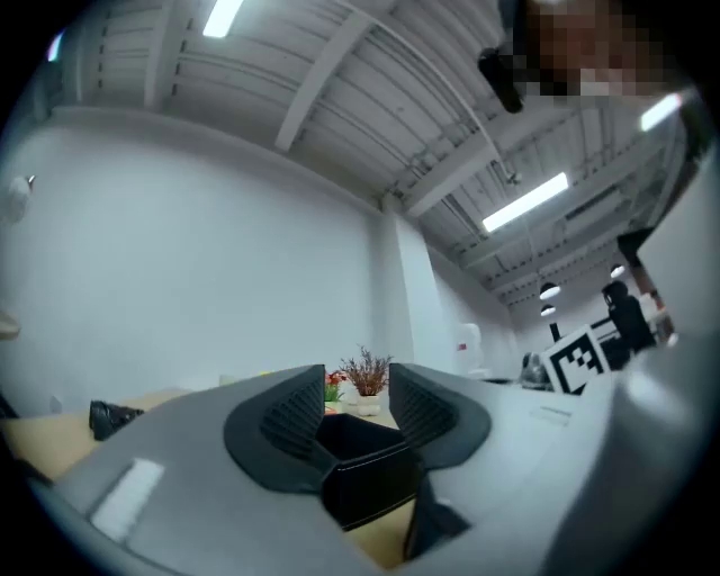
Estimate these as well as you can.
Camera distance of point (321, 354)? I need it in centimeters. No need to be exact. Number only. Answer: 105
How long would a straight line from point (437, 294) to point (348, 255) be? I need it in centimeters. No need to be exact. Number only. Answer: 98
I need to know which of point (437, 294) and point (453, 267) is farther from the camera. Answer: point (453, 267)
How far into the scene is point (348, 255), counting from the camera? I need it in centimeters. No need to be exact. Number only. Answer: 151
